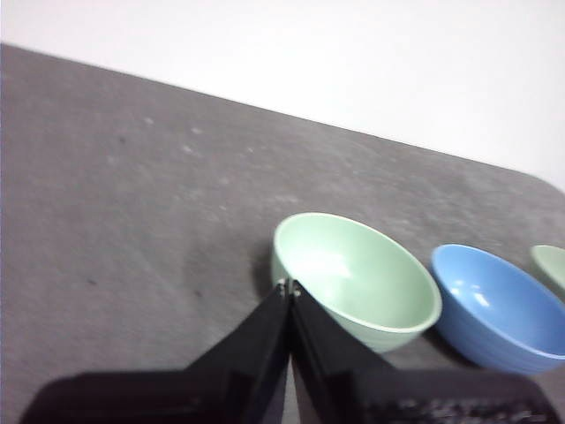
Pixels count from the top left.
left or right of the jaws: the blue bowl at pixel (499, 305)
right
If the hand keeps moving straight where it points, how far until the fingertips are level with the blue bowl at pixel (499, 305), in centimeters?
23.7
